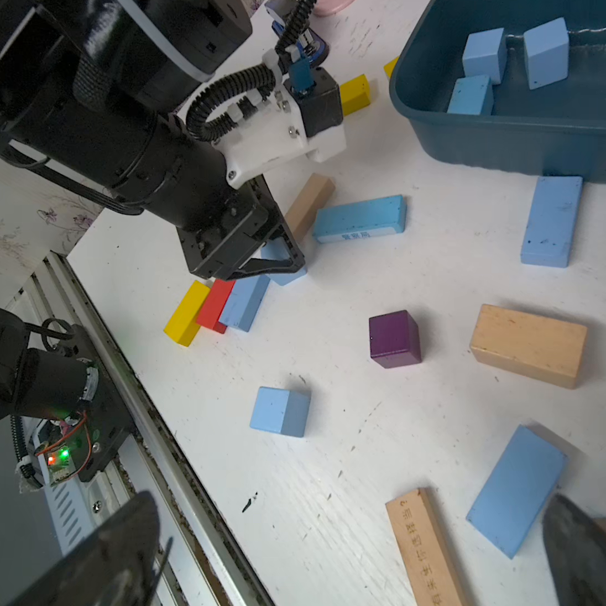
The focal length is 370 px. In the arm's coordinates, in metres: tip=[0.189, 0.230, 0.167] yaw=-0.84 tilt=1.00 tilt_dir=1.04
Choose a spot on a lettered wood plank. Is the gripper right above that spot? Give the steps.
Lettered wood plank: pixel (431, 565)
Going straight down, the gripper lands at: (465, 512)
Error right in the image: about -0.021 m
Error up in the image: about -0.026 m
Image right, in the arm's axes = (cos(yaw), sin(yaw)) = (cos(-0.84), sin(-0.84)) = (0.667, -0.745)
Image up, in the arm's axes = (-sin(yaw), cos(yaw)) = (0.745, 0.667)
Move = error right * image right + error up * image up = -0.021 * (0.667, -0.745) + (-0.026) * (0.745, 0.667) = (-0.033, -0.002) m
Goal = tip + move = (0.189, 0.230) + (-0.033, -0.002) = (0.156, 0.228) m
Distance to move = sqrt((-0.033)^2 + (-0.002)^2) = 0.033 m
Lined up (within 0.02 m)? 0.033 >= 0.02, so no
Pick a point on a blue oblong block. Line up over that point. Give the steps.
Blue oblong block: pixel (517, 487)
Going straight down, the gripper lands at: (465, 512)
Error right in the image: about 0.032 m
Error up in the image: about 0.012 m
Image right, in the arm's axes = (cos(yaw), sin(yaw)) = (cos(-0.84), sin(-0.84)) = (0.667, -0.745)
Image up, in the arm's axes = (-sin(yaw), cos(yaw)) = (0.745, 0.667)
Move = error right * image right + error up * image up = 0.032 * (0.667, -0.745) + 0.012 * (0.745, 0.667) = (0.030, -0.016) m
Goal = tip + move = (0.189, 0.230) + (0.030, -0.016) = (0.219, 0.214) m
Distance to move = sqrt(0.030^2 + (-0.016)^2) = 0.034 m
Lined up already (within 0.02 m)? 0.034 >= 0.02, so no
